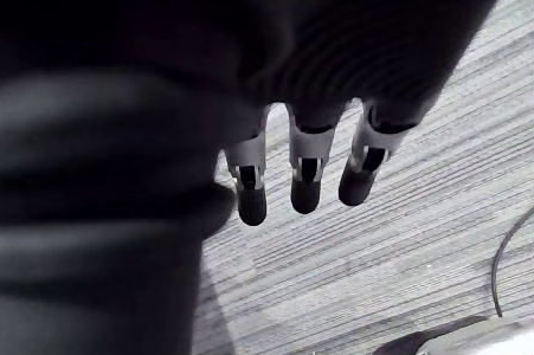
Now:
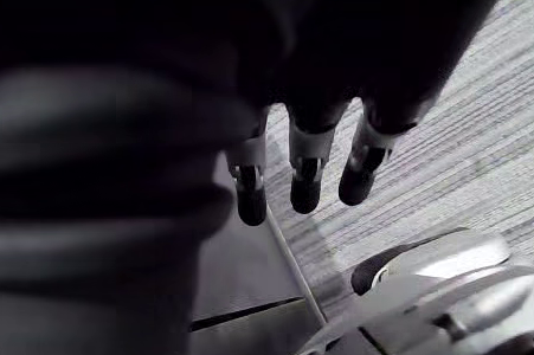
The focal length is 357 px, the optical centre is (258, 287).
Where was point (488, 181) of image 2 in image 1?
[355, 280]
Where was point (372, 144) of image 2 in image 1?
on the gripper
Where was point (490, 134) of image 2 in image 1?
[361, 240]
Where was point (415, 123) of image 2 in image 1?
on the gripper
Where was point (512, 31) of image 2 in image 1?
hidden
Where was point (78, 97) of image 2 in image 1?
on the gripper
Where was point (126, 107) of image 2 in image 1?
on the gripper
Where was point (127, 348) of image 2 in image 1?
on the gripper
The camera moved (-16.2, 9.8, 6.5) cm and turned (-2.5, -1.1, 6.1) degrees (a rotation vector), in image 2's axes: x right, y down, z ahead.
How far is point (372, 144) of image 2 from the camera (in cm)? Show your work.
Same point in image 1: it moves with the camera, so can't triangulate
Estimated depth ≈ 14.1 cm
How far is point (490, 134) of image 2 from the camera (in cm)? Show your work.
Same point in image 1: (361, 240)
Lens distortion: small
Without the rotation = (361, 240) rotated by (2.5, 1.1, -6.1) degrees = (363, 213)
Parallax in x = 363 - 490 = -127 px
Pixels from centre = 363 - 258 = 105 px
Depth = (focal length × move right - pixels from centre × move ahead) / parallax = (357 × (-16.2) - 105 × 6.5) / (-127) = (-5783.4 - 682.5) / (-127) = -6465.9 / (-127) = 50.9 cm
